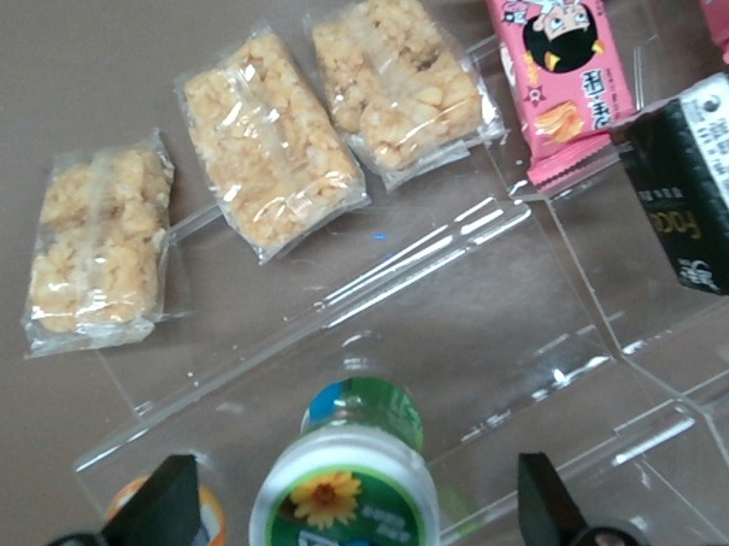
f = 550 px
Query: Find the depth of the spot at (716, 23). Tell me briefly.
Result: Depth: 255 mm.
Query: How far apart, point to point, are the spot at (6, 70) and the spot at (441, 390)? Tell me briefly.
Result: Estimated: 316 mm.
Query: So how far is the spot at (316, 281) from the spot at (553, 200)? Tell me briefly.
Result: Roughly 144 mm in a straight line.
